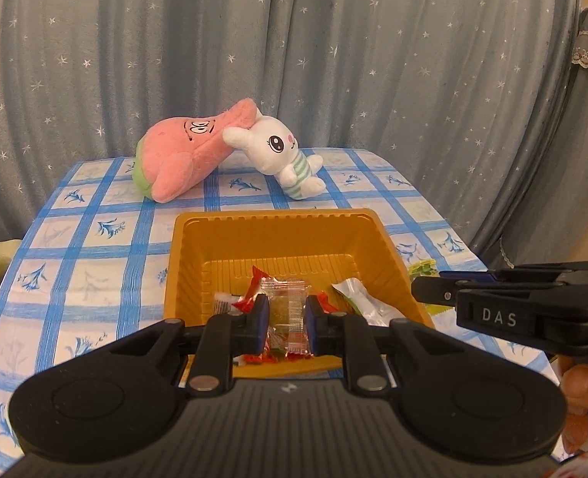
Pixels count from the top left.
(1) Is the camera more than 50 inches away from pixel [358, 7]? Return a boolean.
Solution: False
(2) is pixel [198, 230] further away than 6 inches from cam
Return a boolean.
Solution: True
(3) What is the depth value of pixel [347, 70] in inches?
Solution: 25.3
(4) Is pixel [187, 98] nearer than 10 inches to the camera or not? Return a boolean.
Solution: False
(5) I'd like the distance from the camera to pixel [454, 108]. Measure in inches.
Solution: 32.3
